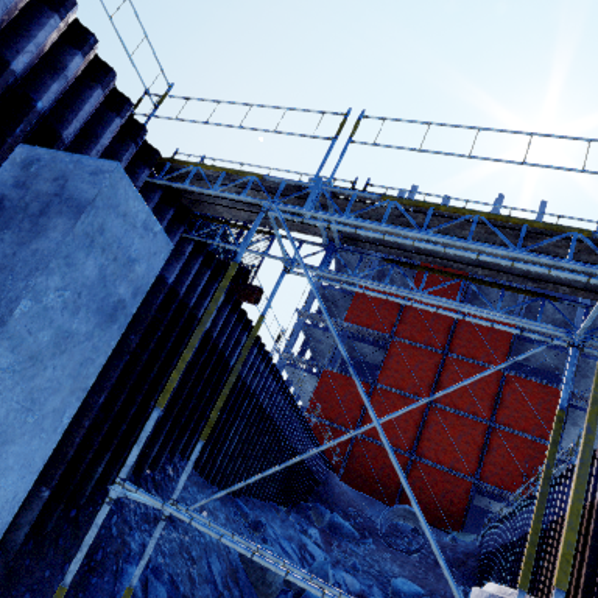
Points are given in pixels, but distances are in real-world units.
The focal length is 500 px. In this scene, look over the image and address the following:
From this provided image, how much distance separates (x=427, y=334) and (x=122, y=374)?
1312 inches

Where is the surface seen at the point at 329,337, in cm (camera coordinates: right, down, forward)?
(236, 327, 4400)

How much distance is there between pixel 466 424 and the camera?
117 feet

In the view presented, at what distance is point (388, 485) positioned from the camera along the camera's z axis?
34.5 m

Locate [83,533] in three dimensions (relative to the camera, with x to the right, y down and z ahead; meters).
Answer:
(-3.61, 3.89, 7.93)

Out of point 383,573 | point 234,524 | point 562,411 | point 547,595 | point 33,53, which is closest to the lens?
point 33,53

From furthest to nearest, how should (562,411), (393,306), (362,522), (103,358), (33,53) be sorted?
(393,306) > (362,522) > (562,411) > (33,53) > (103,358)

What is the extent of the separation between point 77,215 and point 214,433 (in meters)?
11.4

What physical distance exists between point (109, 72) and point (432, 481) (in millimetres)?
33535

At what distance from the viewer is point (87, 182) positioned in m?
1.93

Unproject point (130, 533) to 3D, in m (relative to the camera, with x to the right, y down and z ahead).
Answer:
(-3.02, 4.15, 8.57)

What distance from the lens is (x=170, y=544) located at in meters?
9.36

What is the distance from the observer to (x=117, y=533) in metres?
8.33

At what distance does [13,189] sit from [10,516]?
4.48ft

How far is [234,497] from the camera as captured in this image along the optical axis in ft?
49.5

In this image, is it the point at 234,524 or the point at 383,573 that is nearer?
the point at 234,524

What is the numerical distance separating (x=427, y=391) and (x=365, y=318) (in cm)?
732

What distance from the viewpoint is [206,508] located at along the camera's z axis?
11413 millimetres

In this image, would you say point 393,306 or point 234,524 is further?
point 393,306

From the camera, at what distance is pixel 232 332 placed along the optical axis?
12.1 meters

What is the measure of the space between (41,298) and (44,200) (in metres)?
0.45

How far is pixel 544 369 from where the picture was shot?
42.9 m

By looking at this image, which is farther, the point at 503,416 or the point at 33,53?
the point at 503,416
